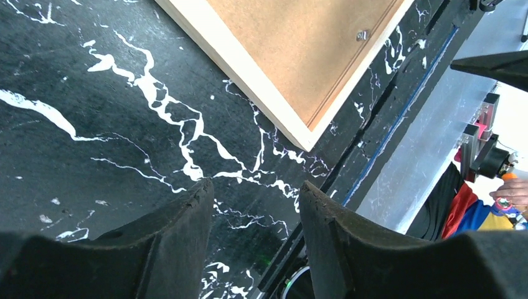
The board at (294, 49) is at a depth of 20.5 cm.
In the left-right direction, the board is displaced from the claw by 2.9 cm right.
